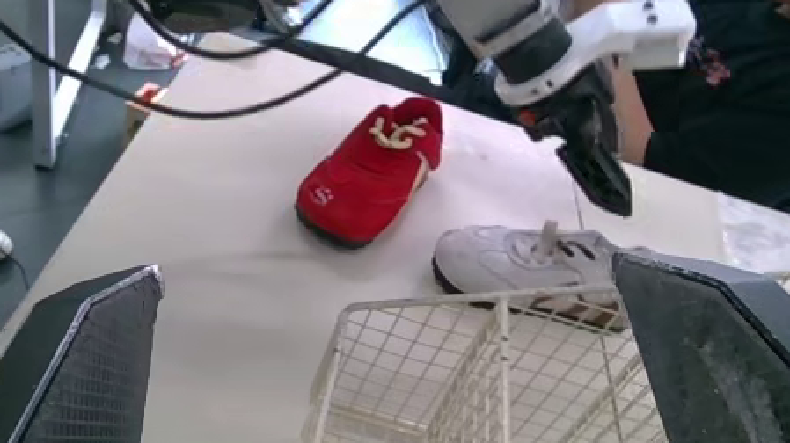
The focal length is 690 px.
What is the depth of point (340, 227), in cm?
51.7
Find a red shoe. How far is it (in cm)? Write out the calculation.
Pixel: (366, 181)
Opposite edges: (346, 139), (407, 200)
Apparent span = √((407 − 346)² + (200 − 139)²) = 86 px
Real span ≈ 7.0 cm
Depth = focal length × real span ÷ apparent span = 690 × 7.0 ÷ 86 = 56.2 cm
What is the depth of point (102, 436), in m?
0.08
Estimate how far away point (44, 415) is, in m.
0.07
